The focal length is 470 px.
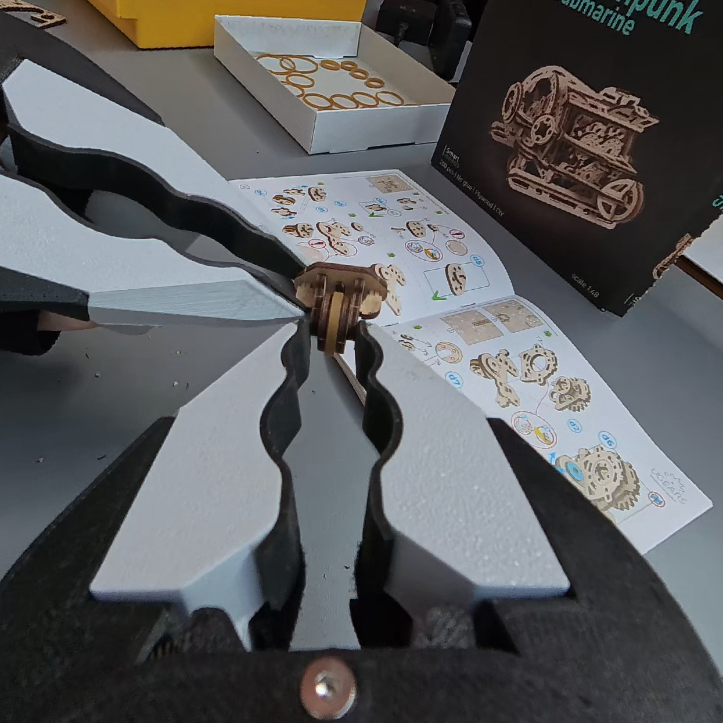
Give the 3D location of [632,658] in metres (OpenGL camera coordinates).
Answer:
(0.032, -0.036, -0.058)

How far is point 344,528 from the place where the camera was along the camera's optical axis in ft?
0.61

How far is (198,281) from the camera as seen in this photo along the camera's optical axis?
13.2 centimetres

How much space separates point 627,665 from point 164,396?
0.621ft

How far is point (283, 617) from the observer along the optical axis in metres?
0.16

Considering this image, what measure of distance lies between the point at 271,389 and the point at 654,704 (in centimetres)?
7.8

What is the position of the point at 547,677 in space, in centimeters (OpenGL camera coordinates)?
(2.0, -3.4, -5.2)

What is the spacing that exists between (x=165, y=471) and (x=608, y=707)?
7.0 centimetres

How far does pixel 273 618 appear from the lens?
16.0 cm

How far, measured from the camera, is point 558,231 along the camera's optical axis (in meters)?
0.33

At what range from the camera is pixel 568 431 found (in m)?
0.25

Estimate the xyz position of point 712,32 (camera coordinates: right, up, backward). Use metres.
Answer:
(0.167, 0.158, -0.237)

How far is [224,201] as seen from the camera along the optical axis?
144mm

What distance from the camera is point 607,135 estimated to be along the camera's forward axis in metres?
0.29

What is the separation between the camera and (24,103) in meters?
0.12
